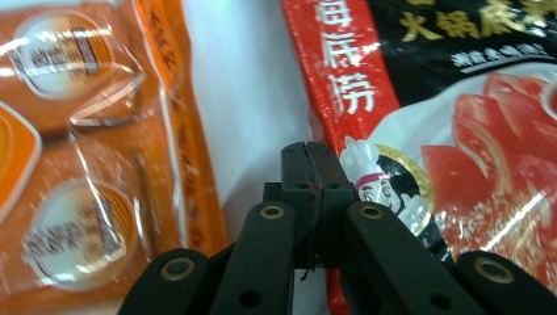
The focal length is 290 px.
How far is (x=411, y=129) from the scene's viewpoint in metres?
0.108

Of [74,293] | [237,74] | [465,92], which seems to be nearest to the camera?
[74,293]

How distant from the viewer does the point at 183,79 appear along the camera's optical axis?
105 millimetres

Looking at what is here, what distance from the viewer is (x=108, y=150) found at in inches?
3.97

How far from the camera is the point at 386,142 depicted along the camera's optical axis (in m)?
0.107

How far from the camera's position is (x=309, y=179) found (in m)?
0.083

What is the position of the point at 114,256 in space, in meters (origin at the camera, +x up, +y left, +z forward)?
(-0.032, 0.054, 0.093)

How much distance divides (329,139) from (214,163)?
5.4cm

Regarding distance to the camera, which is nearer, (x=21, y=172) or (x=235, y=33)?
(x=21, y=172)

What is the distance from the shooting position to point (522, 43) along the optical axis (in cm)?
12.5

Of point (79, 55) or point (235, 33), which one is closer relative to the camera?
point (79, 55)

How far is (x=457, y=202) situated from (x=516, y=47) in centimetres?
7.8

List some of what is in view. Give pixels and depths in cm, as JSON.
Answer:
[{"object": "red-black hotpot pouch", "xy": [460, 131], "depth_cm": 10.9}, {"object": "orange sachet pack", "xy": [86, 164], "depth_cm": 9.8}]

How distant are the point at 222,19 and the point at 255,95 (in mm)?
44

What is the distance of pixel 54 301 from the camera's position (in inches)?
3.58

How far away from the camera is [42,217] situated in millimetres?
94

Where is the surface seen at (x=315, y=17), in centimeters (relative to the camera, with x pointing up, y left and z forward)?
(5.9, -1.6, 11.9)

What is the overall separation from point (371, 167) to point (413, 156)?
0.017 meters
